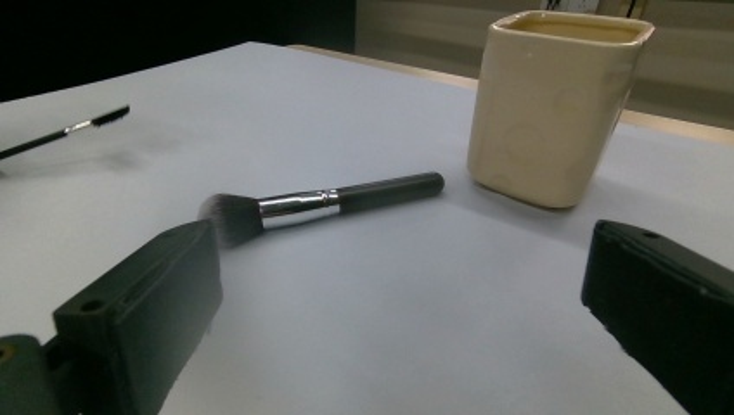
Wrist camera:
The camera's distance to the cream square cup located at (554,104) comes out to 8.4 inches.
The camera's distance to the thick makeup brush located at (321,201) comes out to 9.6 inches.
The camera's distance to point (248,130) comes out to 14.4 inches.
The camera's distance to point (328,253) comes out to 8.9 inches.
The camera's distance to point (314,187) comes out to 11.1 inches.
